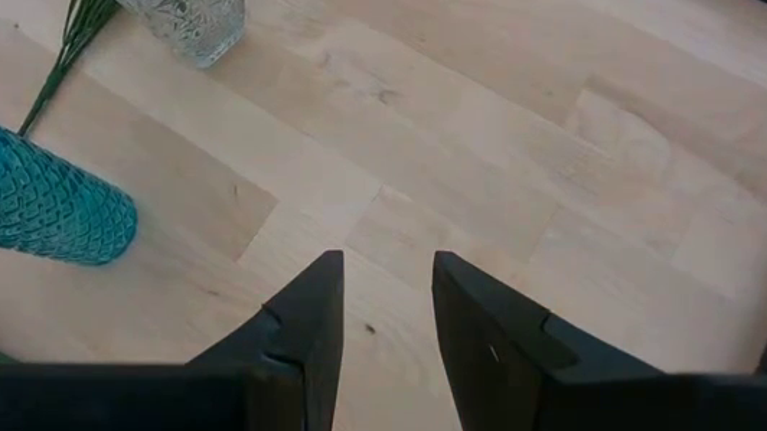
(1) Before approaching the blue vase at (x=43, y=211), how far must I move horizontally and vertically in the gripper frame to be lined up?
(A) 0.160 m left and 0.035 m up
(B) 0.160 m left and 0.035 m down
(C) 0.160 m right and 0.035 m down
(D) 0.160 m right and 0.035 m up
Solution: B
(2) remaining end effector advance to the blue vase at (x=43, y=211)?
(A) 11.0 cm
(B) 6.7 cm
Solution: A
